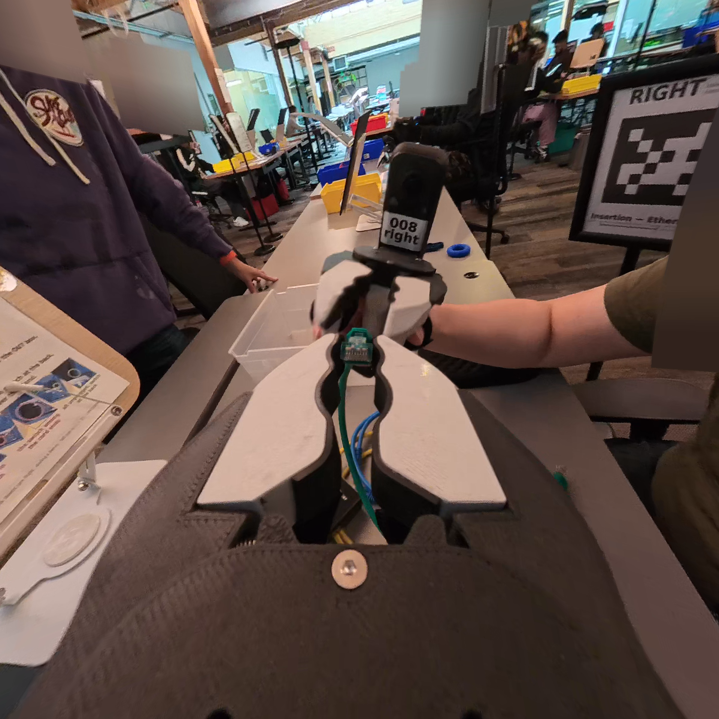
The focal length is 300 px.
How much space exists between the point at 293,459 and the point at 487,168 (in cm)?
238.0

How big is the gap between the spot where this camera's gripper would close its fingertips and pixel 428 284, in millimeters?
112

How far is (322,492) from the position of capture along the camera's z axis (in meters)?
0.07

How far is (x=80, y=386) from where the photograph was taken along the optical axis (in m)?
0.35

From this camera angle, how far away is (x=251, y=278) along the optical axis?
0.94 meters

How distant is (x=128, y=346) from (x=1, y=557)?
1.630 ft

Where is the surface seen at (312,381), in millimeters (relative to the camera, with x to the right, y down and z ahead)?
(-15, 7, 99)

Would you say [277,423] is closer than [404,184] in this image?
Yes

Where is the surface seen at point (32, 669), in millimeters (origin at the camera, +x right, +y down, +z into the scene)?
(-326, 308, 300)

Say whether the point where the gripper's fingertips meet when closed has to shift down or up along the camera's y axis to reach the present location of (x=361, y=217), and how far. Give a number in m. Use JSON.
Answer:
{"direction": "up", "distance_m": 0.626}

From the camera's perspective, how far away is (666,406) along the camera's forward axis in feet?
1.64

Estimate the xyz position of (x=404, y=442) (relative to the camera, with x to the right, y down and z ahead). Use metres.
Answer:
(0.011, 0.021, 0.077)

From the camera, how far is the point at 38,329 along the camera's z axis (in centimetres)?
34.3

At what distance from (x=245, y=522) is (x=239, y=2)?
7.14 meters

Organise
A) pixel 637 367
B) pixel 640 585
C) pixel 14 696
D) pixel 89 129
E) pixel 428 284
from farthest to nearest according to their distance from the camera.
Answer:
pixel 637 367 > pixel 89 129 > pixel 14 696 > pixel 640 585 > pixel 428 284

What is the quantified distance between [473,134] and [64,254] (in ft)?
6.60

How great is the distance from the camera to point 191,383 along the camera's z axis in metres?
0.61

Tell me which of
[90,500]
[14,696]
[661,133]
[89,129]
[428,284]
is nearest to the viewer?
[428,284]

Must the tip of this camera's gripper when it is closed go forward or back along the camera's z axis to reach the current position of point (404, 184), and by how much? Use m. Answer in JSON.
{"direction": "forward", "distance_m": 0.097}

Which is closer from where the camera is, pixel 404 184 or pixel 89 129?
pixel 404 184

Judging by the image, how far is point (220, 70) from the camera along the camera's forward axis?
15.833 ft

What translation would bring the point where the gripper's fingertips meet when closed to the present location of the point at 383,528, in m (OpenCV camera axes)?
(0.027, 0.196, 0.189)

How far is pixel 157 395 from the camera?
60.8 cm

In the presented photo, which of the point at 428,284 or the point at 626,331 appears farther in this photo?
the point at 626,331

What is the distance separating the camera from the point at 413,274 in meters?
0.24

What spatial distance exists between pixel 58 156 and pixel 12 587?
694mm

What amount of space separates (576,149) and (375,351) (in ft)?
15.19
